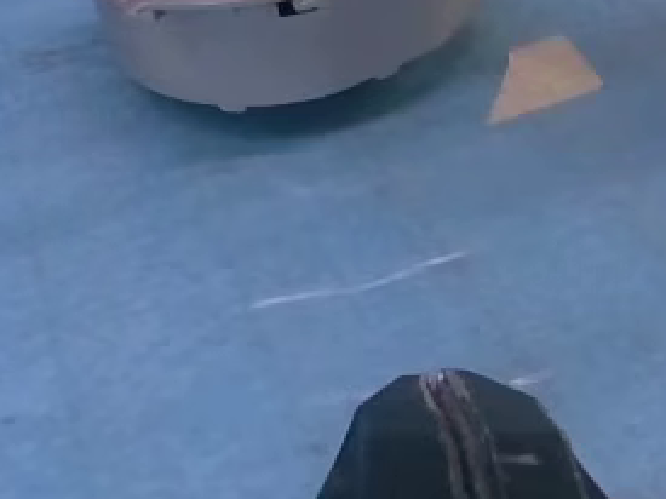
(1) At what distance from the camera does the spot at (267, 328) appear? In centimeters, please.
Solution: 18 cm
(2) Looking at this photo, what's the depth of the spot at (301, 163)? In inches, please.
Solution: 9 in
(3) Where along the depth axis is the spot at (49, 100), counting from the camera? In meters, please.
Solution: 0.26 m
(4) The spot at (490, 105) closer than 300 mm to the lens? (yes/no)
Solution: yes
